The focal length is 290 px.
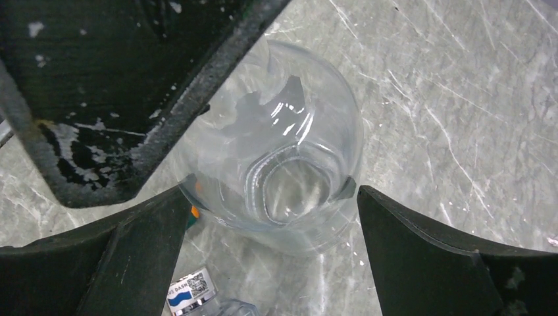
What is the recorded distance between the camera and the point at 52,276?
63mm

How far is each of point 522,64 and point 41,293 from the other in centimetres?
45.5

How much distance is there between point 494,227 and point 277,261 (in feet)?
0.730

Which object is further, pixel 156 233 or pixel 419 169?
pixel 419 169

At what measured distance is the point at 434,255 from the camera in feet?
0.232

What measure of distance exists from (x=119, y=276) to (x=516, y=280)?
0.326ft

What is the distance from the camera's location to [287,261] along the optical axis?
254 mm

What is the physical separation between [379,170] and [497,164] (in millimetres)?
135

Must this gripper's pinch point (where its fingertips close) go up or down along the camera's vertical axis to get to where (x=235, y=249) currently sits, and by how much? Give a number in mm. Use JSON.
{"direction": "down", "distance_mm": 63}

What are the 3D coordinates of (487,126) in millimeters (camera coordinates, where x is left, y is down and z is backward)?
(-224, -33, -311)

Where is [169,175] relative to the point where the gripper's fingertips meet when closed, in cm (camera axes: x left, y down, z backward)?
(9.8, -0.2, -10.8)

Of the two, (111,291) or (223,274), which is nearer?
(111,291)

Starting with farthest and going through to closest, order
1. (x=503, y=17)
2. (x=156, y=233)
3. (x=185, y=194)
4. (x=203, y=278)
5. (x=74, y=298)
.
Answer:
(x=503, y=17) → (x=203, y=278) → (x=185, y=194) → (x=156, y=233) → (x=74, y=298)

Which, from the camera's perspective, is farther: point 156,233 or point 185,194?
point 185,194

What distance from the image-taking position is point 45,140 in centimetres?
4.5

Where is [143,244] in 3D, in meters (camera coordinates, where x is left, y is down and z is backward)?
(0.050, 0.031, -0.102)

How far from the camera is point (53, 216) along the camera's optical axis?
23.8cm

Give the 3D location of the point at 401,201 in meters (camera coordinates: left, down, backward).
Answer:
(-0.115, 0.044, -0.279)

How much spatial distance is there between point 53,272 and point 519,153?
0.395 m

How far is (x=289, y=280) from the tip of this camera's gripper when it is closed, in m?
0.136

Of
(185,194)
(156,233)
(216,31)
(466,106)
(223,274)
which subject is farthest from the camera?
(466,106)

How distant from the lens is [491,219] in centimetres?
28.7

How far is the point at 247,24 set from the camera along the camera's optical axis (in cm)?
4.2

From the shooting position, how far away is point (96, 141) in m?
0.047

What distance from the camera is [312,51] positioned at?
30.4cm

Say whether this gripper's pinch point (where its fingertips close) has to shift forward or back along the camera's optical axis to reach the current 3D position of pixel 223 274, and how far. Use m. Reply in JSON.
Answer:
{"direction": "forward", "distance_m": 0.096}

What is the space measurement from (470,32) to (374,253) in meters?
0.340
